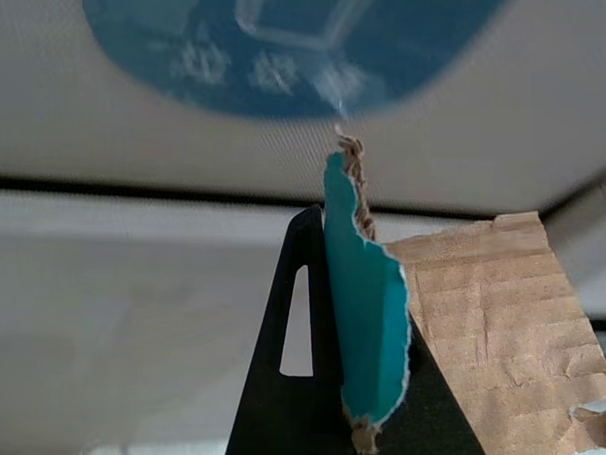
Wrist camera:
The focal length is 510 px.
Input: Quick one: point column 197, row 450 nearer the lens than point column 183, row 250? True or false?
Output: False.
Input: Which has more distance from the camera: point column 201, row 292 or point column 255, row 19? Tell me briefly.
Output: That would be point column 201, row 292.
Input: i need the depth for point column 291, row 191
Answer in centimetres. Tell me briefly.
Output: It's roughly 19.7 centimeters from the lens.
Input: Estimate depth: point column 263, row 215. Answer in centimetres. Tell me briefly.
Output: The camera is 20.0 centimeters from point column 263, row 215.
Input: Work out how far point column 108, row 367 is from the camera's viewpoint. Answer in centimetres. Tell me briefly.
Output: Estimated at 30.4 centimeters.
